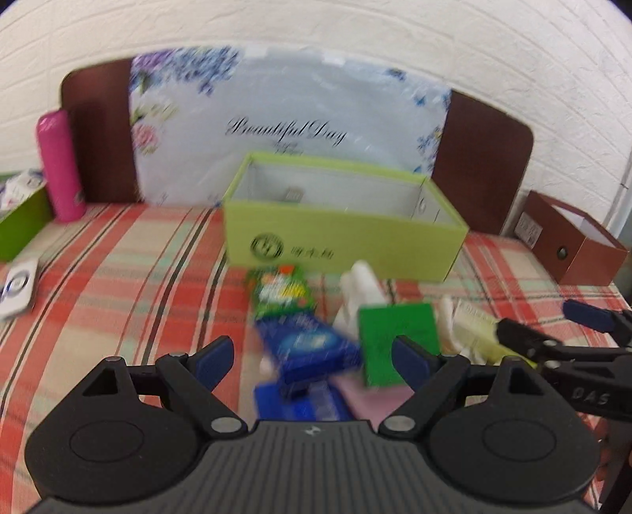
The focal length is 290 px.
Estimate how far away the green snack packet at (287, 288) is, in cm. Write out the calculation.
Real span ≈ 6.0 cm
Opposite edges: (250, 294), (308, 286)
Apparent span = √((308 − 250)² + (294 − 286)²) = 59 px
Distance from the camera = focal length × real span / apparent span = 290 × 6.0 / 59 = 29.5 cm
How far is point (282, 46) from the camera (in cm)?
32.4
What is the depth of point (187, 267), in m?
0.32
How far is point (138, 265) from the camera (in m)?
0.31
